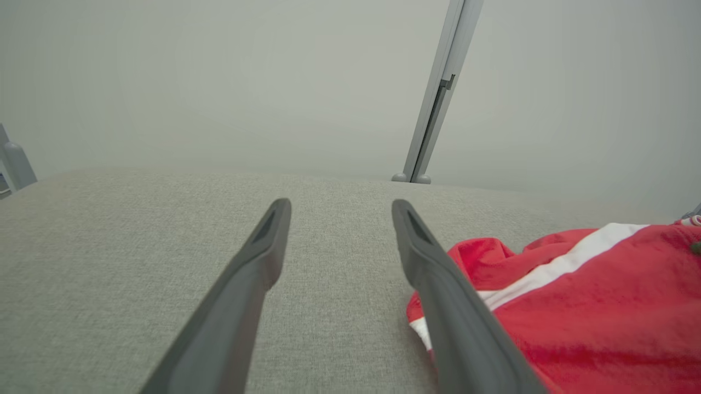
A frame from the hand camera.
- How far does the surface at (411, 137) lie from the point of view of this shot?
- It's 68.7 centimetres away.
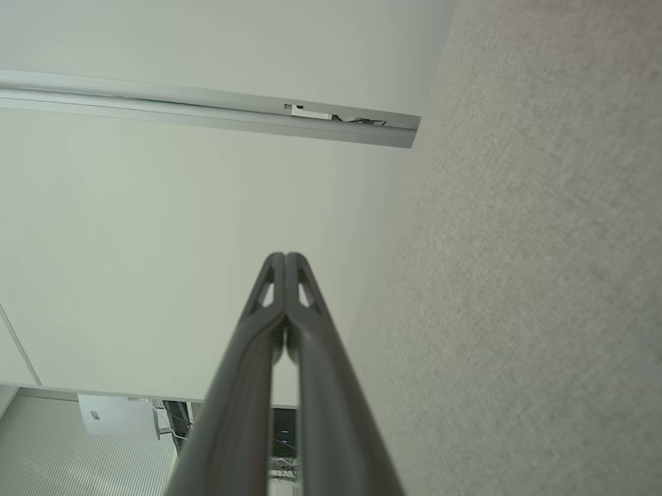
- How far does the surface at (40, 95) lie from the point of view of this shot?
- It's 56.3 centimetres away.
